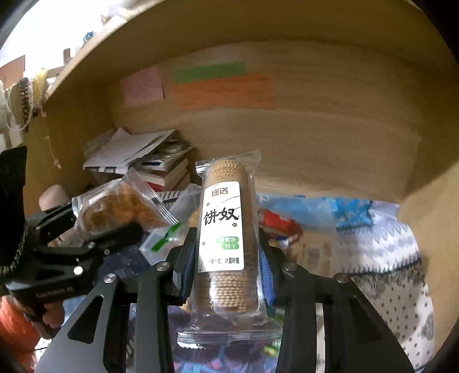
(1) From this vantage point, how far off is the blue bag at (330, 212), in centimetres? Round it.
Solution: 31 centimetres
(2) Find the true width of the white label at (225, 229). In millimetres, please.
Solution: 25 millimetres
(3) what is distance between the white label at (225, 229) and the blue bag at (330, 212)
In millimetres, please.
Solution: 306 millimetres
